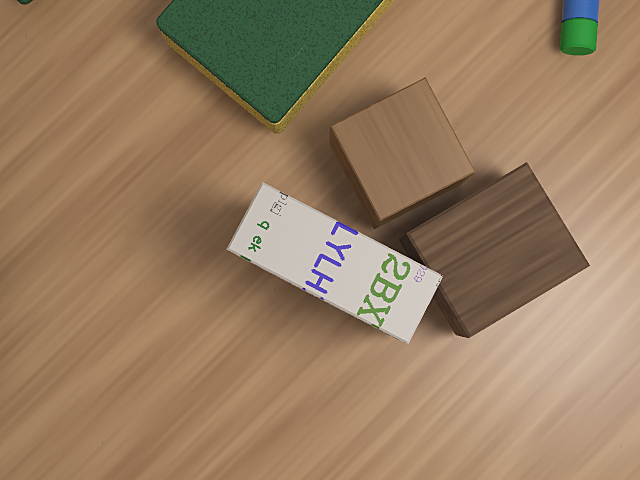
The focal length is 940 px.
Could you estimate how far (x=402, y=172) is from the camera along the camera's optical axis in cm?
38.6

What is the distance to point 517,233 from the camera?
0.39 m

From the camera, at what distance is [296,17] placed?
0.40 metres

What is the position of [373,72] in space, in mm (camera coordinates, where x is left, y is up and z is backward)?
(-25, 77, -434)

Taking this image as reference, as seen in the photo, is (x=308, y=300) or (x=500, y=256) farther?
(x=308, y=300)

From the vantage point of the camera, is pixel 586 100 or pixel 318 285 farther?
pixel 586 100

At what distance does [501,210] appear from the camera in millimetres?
389

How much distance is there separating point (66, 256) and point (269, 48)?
0.13m

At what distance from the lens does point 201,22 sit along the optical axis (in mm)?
404

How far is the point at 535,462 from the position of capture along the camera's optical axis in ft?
1.39

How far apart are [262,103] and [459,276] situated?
0.362 feet

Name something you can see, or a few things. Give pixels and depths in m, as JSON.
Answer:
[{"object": "block", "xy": [495, 251], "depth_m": 0.387}]

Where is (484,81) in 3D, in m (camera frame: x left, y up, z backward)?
(-0.076, 0.073, -0.434)

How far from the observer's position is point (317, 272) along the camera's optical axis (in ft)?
1.12

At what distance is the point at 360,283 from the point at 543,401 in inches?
5.17

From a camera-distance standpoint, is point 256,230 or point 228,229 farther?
point 228,229

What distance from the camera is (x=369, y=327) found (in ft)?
1.40

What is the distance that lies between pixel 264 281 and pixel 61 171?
0.347 feet
